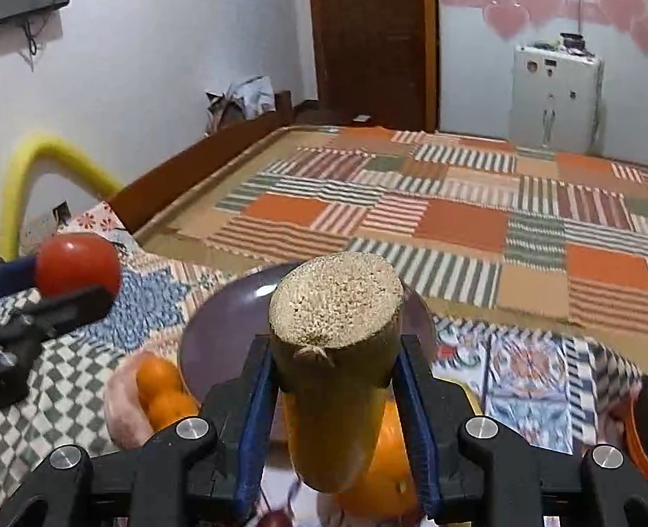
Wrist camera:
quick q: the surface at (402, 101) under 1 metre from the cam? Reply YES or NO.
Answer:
NO
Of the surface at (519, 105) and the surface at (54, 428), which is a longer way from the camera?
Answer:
surface at (519, 105)
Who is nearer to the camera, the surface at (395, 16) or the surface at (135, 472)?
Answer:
surface at (135, 472)
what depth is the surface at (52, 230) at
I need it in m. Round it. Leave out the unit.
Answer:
1.3
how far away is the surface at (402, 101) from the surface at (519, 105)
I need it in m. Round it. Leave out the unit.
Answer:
1.2
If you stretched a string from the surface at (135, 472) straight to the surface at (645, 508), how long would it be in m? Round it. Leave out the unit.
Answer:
0.1
